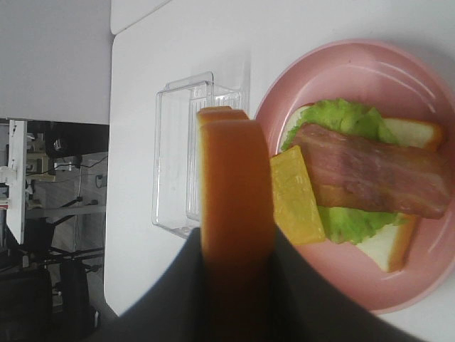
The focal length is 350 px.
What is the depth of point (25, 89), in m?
0.708
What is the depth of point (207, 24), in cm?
48.6
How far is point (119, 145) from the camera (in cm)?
74.4
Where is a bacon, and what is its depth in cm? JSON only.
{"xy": [370, 172], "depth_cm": 24.9}
